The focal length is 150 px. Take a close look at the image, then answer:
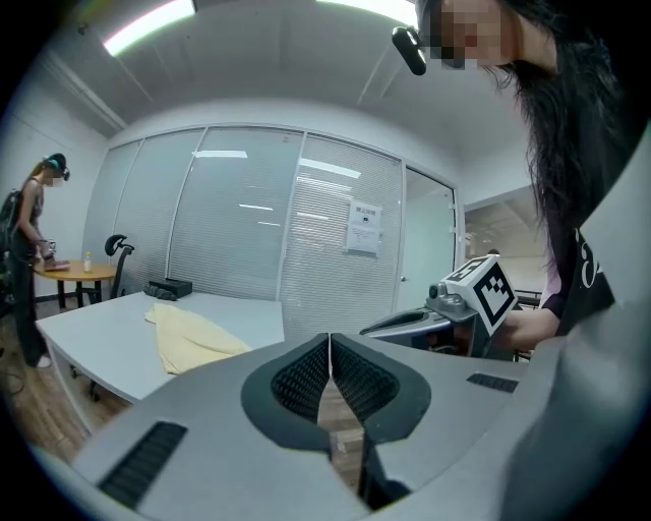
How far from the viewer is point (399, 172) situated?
1.465 m

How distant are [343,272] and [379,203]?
2.525 ft

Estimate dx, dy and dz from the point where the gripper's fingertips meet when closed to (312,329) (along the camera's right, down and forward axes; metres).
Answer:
(-0.126, 0.547, 1.162)

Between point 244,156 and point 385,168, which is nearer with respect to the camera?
point 244,156

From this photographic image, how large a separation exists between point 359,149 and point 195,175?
1.663 metres

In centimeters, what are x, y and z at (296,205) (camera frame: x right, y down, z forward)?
(-25.6, -47.8, 126.5)

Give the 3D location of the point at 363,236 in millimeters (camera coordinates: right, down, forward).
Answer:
(340, -219, 1368)

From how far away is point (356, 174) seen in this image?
137.1 centimetres

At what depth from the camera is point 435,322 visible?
5.31 inches

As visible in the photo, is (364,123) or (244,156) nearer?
(244,156)

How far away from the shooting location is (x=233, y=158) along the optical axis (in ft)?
3.818

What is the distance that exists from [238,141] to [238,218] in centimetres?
82.3

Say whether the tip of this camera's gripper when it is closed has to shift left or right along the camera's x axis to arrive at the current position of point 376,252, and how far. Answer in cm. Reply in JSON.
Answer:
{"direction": "right", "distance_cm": 46.3}

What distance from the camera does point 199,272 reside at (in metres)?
1.107

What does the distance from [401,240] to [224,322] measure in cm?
155.6

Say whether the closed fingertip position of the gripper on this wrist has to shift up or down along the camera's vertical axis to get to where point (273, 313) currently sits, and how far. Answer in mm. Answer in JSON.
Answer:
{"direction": "down", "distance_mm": 277}

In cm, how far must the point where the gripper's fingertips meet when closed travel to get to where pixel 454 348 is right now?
13.5

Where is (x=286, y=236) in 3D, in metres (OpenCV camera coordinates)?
(-0.331, -0.199, 1.241)

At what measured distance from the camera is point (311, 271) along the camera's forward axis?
1280 millimetres

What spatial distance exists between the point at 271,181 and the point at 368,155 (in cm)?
103.6

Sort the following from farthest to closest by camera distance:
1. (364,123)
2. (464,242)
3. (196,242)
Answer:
(464,242) > (364,123) > (196,242)

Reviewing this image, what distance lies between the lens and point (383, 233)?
55.44 inches

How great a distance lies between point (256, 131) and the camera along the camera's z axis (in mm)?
1200

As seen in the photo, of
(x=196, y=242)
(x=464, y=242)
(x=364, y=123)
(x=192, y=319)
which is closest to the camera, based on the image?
(x=192, y=319)

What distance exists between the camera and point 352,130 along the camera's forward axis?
1.373 meters

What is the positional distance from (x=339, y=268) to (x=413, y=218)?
3.334ft
